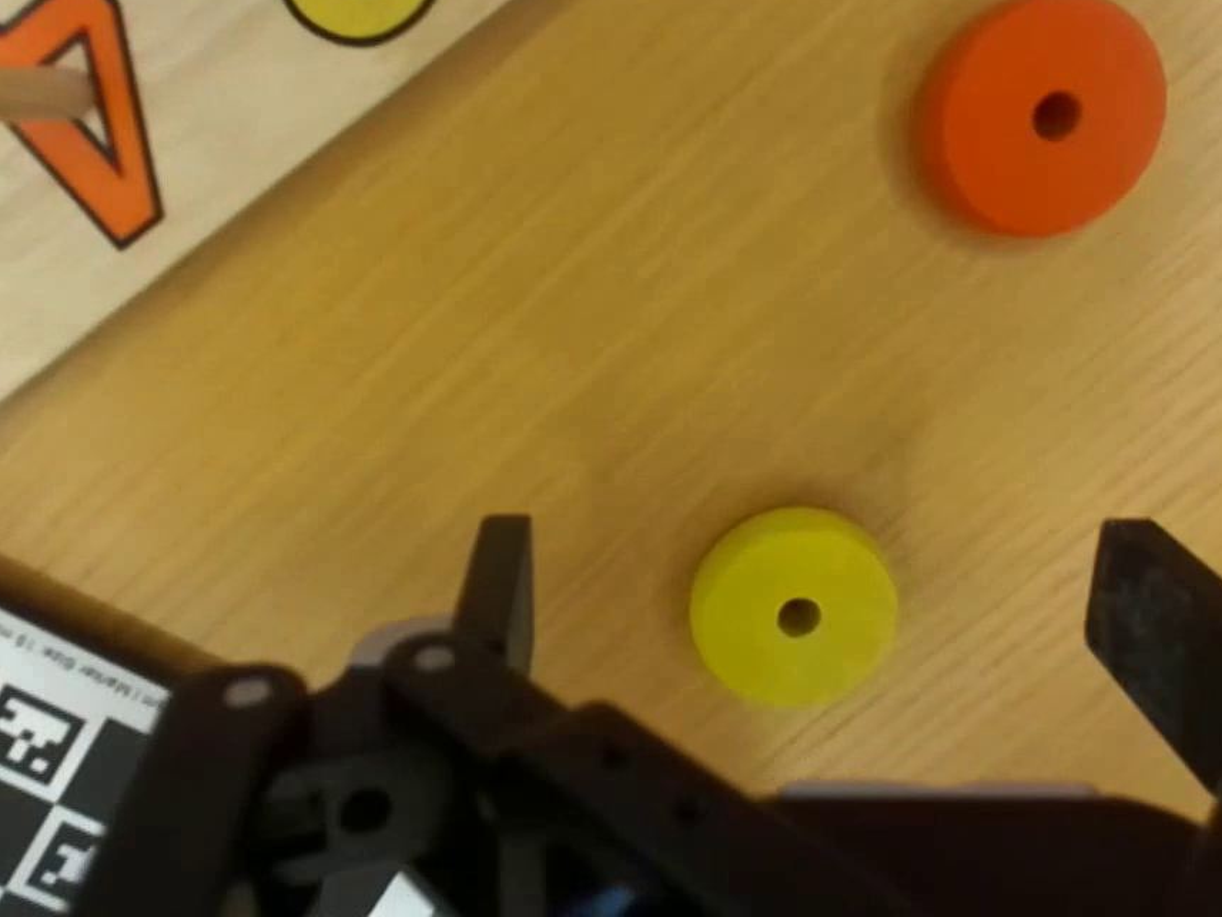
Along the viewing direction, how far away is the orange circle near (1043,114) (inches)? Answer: 6.4 inches
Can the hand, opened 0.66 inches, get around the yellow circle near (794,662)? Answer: No
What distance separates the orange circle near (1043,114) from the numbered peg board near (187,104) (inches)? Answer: 5.1 inches
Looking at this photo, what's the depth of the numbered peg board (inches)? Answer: 5.9 inches
